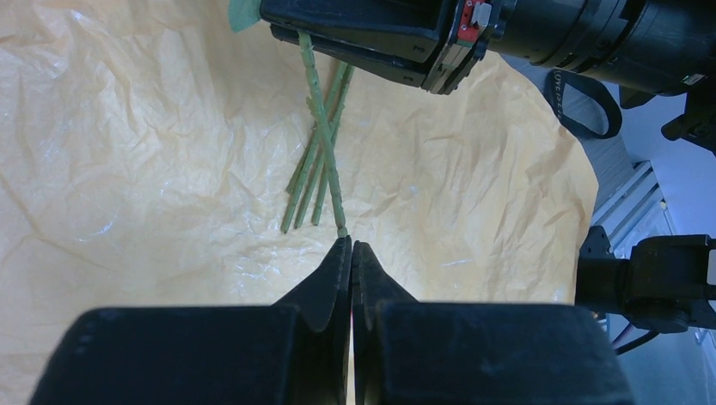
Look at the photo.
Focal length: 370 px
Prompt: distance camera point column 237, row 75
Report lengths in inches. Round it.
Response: 11 inches

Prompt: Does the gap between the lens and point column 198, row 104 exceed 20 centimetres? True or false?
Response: True

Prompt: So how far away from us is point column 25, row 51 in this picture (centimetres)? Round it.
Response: 18 centimetres

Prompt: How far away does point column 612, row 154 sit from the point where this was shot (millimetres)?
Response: 565 millimetres

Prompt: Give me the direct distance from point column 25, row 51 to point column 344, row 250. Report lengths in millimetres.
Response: 193 millimetres

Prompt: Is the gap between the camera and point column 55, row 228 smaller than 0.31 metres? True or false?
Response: True

